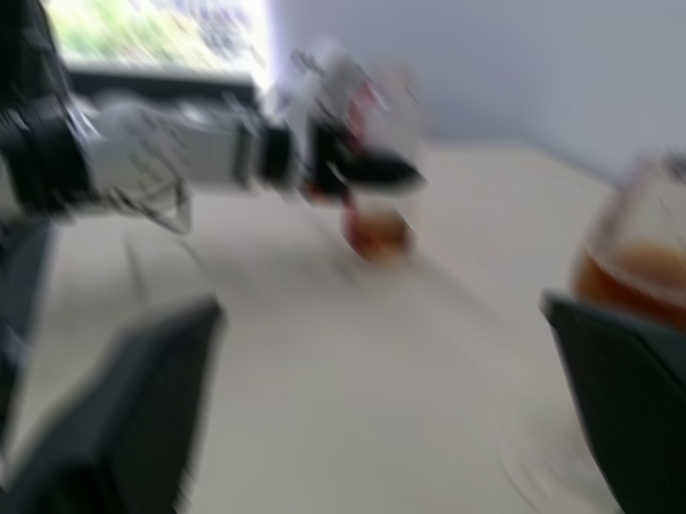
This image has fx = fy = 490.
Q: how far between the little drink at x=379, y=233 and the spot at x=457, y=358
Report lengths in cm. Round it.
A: They're about 15 centimeters apart.
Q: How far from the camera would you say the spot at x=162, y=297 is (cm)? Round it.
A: The camera is 38 centimeters from the spot at x=162, y=297.
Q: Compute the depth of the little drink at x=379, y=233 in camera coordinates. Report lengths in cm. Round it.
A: Close to 45 centimeters.
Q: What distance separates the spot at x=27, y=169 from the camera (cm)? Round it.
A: Roughly 29 centimeters from the viewpoint.
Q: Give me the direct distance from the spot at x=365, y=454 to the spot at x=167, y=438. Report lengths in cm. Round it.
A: approx 22 centimeters
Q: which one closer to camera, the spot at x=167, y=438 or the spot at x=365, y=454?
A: It's the spot at x=167, y=438.
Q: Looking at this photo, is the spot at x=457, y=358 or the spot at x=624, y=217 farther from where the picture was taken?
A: The spot at x=457, y=358 is more distant.
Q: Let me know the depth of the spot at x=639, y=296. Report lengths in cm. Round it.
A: Roughly 19 centimeters.
